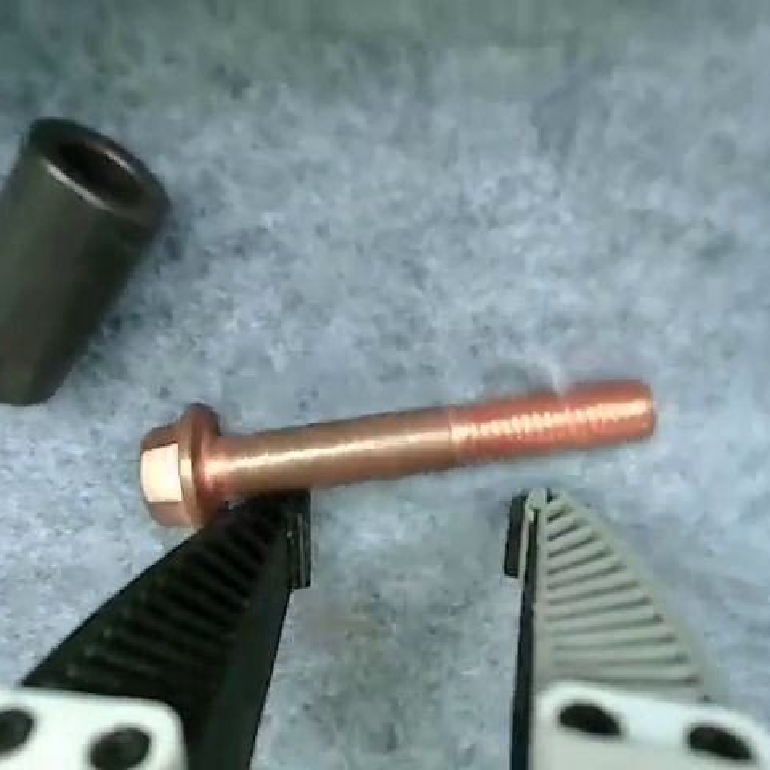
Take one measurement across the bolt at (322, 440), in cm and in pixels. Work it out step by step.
Physical size ≈ 8.3 cm
Edge pixels: (139, 477), (629, 380)
Apparent size = √((629 - 139)² + (477 - 380)²) = 500 px
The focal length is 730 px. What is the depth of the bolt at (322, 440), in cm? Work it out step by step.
Depth = focal length × physical size / apparent size = 730 × 8.3 / 500 = 12.1 cm
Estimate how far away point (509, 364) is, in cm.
11.9
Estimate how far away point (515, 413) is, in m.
0.121
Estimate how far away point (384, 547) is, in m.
0.140
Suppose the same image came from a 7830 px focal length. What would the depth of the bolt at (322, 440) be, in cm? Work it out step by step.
Depth = focal length × physical size / apparent size = 7830 × 8.3 / 500 = 130.0 cm
